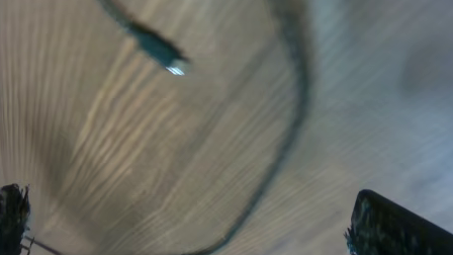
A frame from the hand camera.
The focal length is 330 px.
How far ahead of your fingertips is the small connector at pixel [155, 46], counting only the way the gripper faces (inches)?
Approximately 4.4 in.
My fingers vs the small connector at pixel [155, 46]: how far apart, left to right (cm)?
That's 2.4 cm left.
